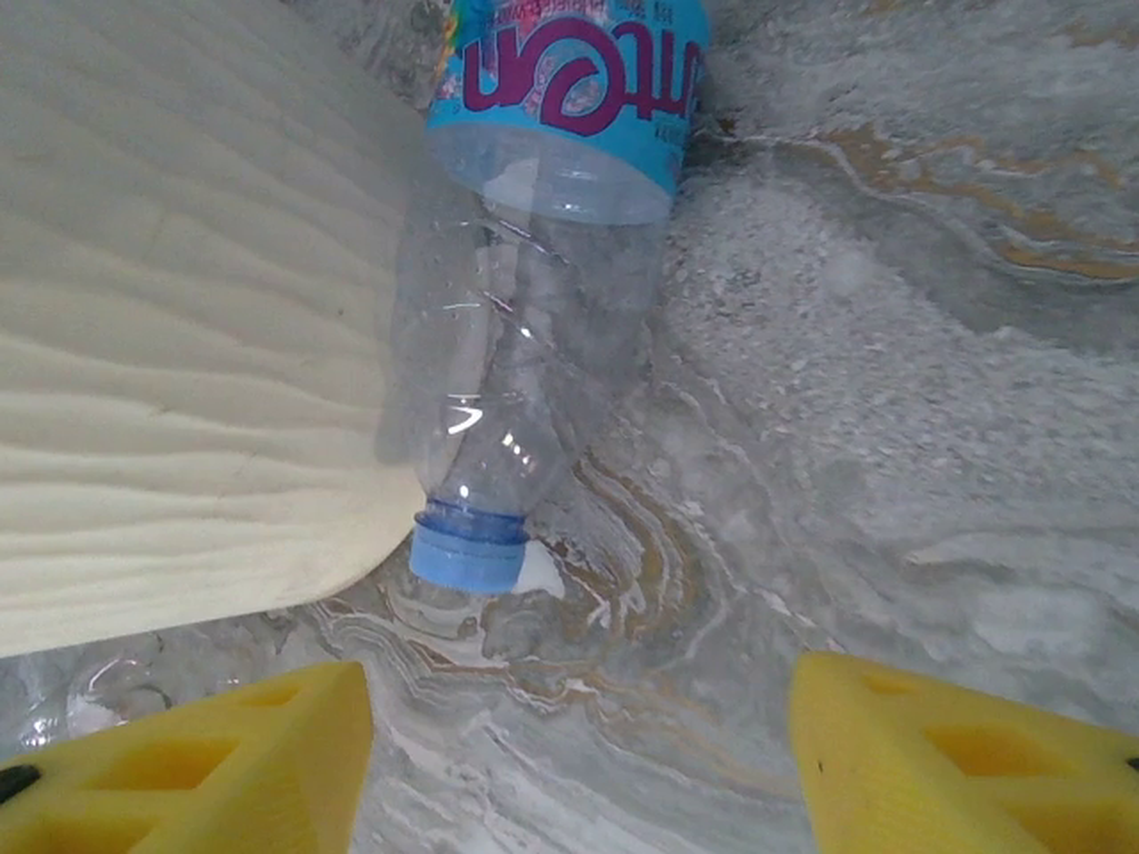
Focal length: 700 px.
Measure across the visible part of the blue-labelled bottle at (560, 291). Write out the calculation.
Real span: about 7.6 cm
Edge pixels: (402, 258), (647, 309)
Apparent span = sqrt((647 - 402)^2 + (309 - 258)^2) = 250 px
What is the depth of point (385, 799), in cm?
24.3
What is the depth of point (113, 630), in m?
0.196
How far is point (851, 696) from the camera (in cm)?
7.6
